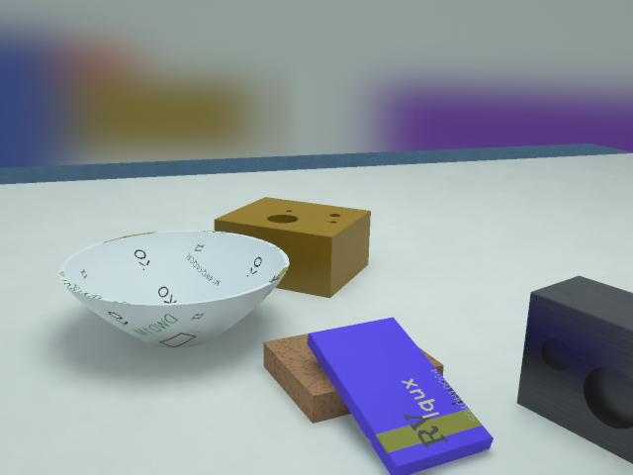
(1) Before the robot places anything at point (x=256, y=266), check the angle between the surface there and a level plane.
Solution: 49 degrees
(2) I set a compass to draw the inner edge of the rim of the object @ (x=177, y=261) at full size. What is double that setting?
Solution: 5.1in
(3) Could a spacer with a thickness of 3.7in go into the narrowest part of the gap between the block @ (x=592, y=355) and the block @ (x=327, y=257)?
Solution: yes
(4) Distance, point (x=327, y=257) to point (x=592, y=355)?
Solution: 8.1in
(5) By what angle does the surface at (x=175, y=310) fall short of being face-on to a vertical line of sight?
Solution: 61 degrees
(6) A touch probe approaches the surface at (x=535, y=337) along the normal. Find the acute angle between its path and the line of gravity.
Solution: 90 degrees
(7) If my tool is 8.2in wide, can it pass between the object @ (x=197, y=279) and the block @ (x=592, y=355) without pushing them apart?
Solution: no
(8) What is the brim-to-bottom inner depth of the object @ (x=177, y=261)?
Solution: 1.7in
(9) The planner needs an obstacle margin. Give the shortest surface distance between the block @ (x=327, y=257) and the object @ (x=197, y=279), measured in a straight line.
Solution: 0.9in
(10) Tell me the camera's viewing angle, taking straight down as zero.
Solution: 73 degrees
